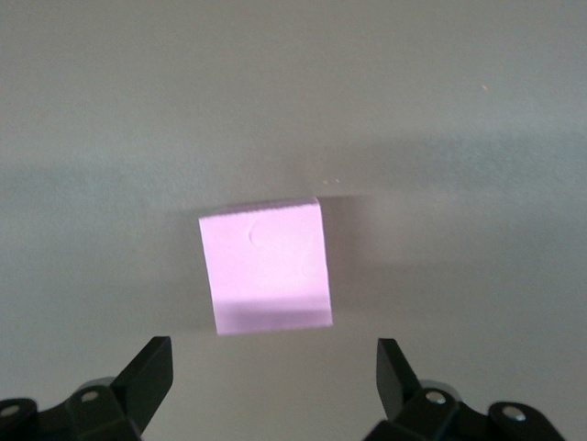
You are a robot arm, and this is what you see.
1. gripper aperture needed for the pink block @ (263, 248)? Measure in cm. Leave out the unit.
6.0
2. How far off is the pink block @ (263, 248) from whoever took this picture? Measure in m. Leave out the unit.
0.177
